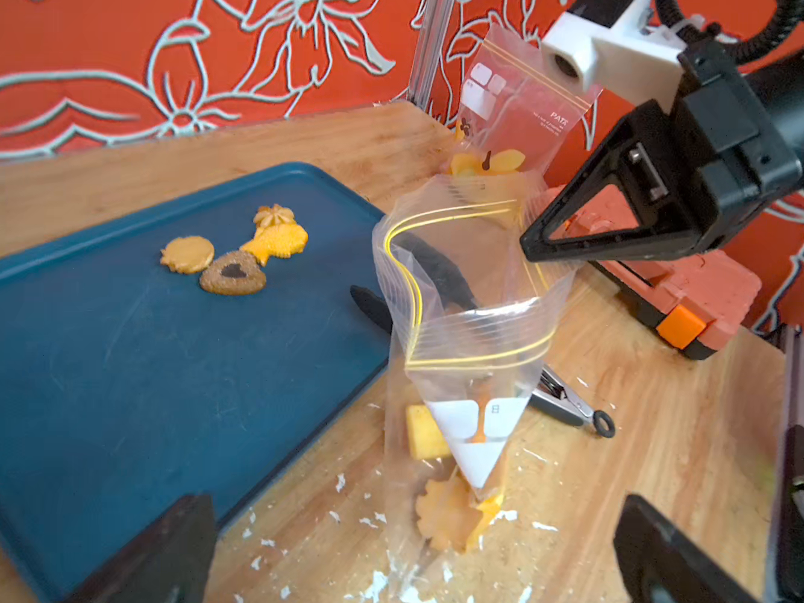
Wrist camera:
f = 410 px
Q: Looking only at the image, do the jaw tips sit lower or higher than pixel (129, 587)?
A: In the image, the jaw tips appear higher than pixel (129, 587).
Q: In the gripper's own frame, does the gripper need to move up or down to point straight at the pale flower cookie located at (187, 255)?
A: It's down in the gripper's frame.
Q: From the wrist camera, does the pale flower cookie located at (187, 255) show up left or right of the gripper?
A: Going by the photo, left.
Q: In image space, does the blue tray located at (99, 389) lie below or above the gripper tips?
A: The blue tray located at (99, 389) appears above the gripper tips in the image.
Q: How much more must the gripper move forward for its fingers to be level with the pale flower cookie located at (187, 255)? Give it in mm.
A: Roughly 261 millimetres ahead of the tips.
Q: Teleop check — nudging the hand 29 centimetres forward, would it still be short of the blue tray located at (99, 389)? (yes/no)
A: no
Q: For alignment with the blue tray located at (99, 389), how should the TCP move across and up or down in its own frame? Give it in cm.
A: It's 21.4 centimetres left and 9.3 centimetres down in the gripper's frame.
